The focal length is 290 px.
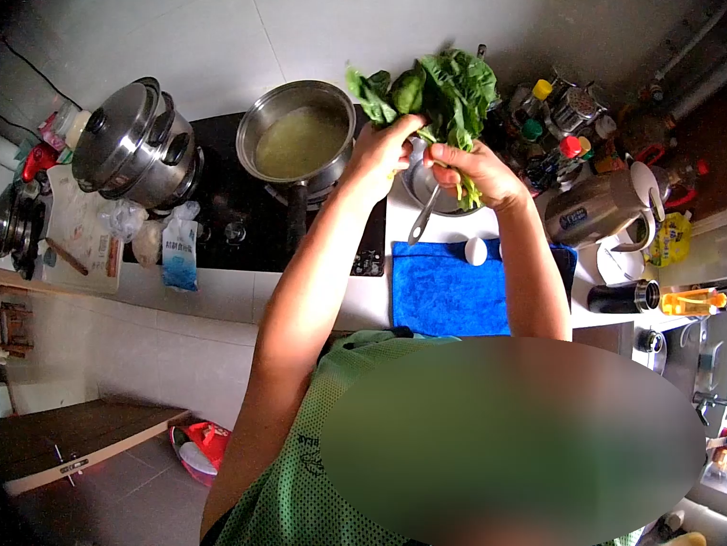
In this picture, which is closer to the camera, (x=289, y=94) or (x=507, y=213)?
(x=507, y=213)

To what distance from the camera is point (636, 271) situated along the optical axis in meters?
0.536

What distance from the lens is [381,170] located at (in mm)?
292

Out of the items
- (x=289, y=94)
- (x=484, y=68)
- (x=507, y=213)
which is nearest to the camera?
(x=484, y=68)

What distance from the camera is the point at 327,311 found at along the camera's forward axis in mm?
320

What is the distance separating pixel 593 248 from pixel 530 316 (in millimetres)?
412

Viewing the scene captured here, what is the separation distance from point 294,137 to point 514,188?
1.362 ft

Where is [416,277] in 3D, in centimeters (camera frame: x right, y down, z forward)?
(10.4, 1.0, 56.9)

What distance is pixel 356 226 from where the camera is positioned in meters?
0.313

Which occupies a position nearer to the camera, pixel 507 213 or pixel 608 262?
pixel 507 213

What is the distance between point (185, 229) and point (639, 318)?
3.864 feet

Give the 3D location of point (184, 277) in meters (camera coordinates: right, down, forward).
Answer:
(-0.400, 0.015, 0.570)

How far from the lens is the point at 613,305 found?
54.1cm

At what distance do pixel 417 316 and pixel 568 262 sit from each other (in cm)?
36.4

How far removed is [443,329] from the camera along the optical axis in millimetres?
559

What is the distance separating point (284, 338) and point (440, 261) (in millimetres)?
379

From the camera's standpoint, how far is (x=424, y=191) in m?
0.590

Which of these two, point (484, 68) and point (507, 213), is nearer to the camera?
point (484, 68)

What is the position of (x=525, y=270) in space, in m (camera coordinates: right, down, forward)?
(0.191, -0.001, 0.311)

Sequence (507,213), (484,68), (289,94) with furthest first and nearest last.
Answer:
(289,94)
(507,213)
(484,68)

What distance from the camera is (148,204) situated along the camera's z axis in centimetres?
56.8

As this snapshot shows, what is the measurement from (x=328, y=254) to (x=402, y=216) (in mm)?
329

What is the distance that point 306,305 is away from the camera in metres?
0.294
